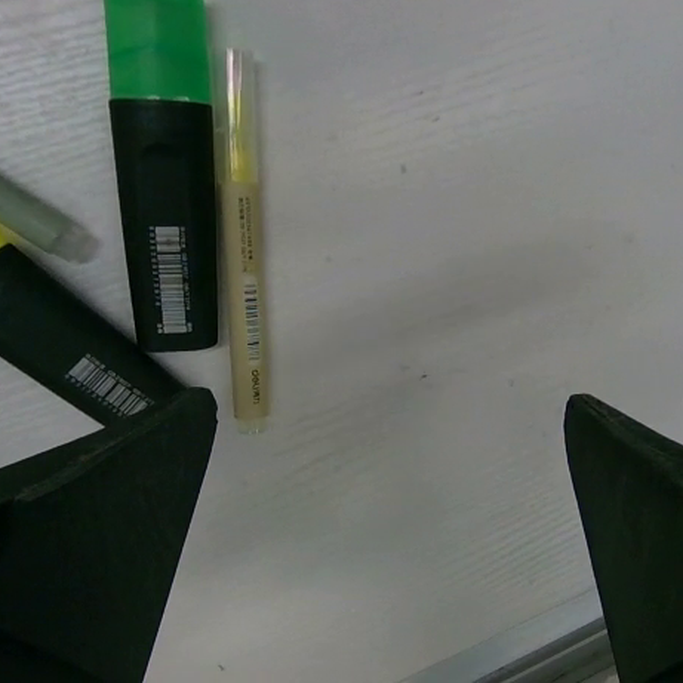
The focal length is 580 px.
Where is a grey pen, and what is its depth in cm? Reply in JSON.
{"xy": [30, 217], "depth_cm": 16.3}
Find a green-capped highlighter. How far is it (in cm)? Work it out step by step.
Position in the image: (157, 46)
Opposite edges: (115, 164), (212, 159)
Apparent size = sqrt((212 - 115)**2 + (164 - 159)**2) = 97 px
Physical size ~ 2.6 cm
Distance from the camera = focal length * physical size / apparent size = 580 * 2.6 / 97 = 15.5 cm
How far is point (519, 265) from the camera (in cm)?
21.3
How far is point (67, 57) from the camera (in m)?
0.163
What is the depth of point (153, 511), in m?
0.115
